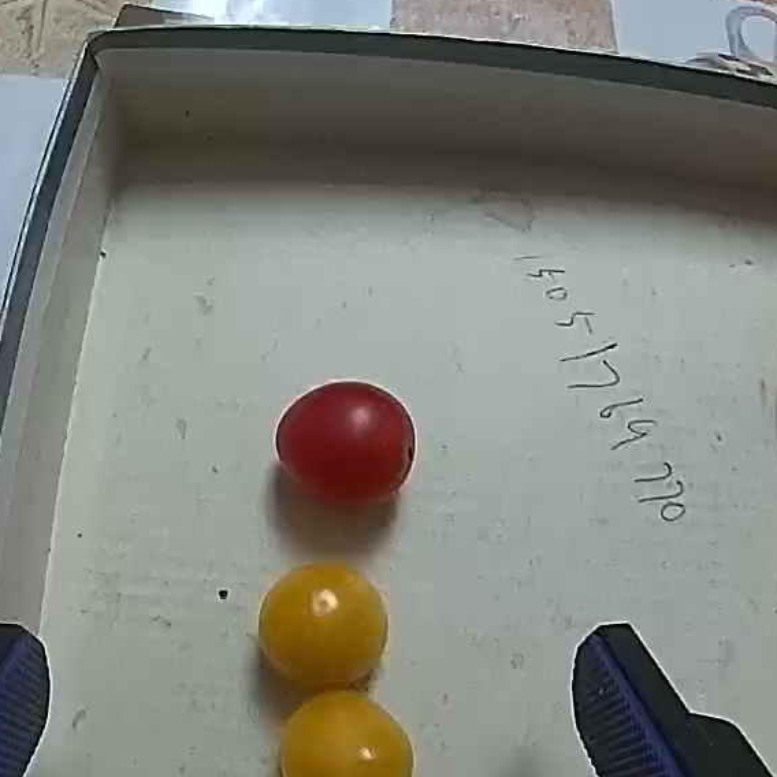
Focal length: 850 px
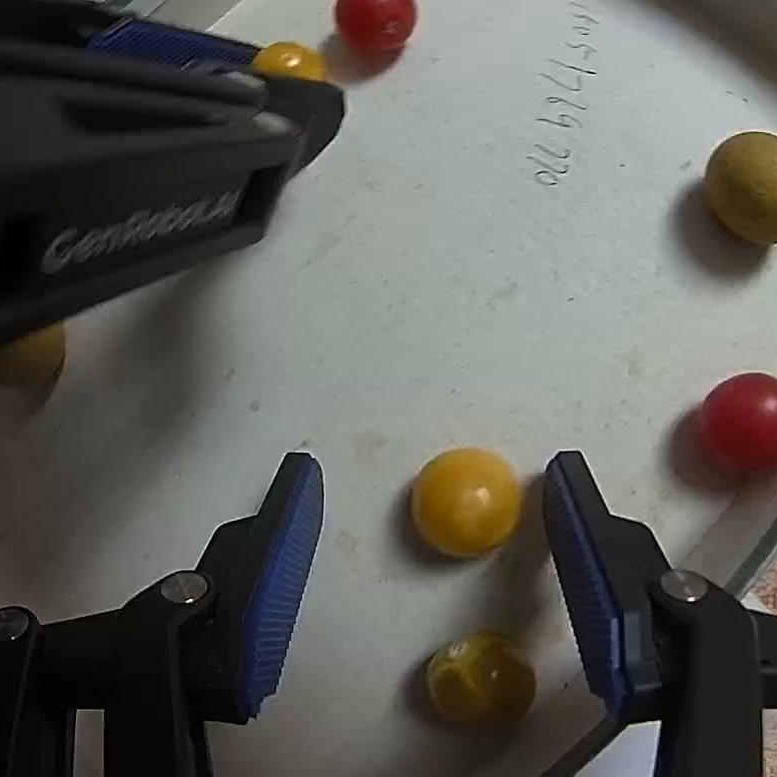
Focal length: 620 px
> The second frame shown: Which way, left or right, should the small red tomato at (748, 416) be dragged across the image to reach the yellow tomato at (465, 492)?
left
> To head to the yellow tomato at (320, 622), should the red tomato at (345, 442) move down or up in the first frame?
down
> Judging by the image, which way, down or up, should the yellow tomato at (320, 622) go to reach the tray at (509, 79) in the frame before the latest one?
up
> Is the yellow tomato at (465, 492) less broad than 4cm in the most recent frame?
yes
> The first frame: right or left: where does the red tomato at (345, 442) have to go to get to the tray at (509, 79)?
right
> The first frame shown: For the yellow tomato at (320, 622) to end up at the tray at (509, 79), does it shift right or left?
right
